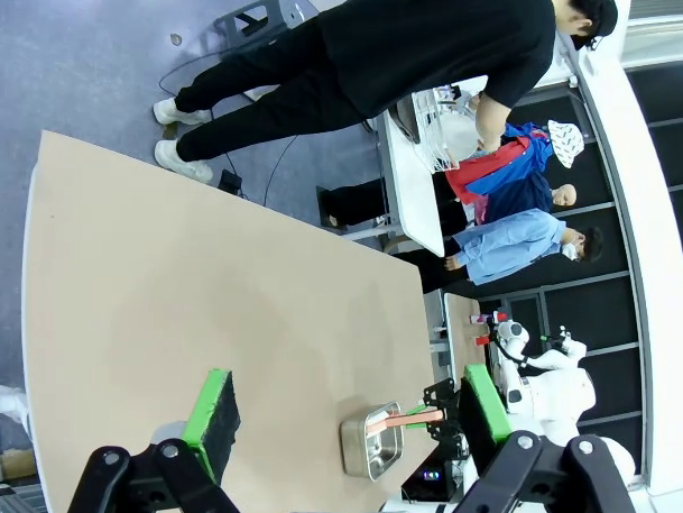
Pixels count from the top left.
What distance separates the table seen at [208, 281] from the camera? Approximately 47.6 cm.
What's the depth to the surface at [445, 397]? Its depth is about 67.6 cm.
Give me the range from the camera to the surface at [349, 324]. Roughly 79.6 cm.
Camera-to-surface at [452, 137] range? I'd say 171.4 cm.
What depth would a depth sensor at the camera report for the surface at [107, 112]? Roughly 125.9 cm.
Compute the depth of the surface at [461, 330] in camera coordinates. It's 223.2 cm away.
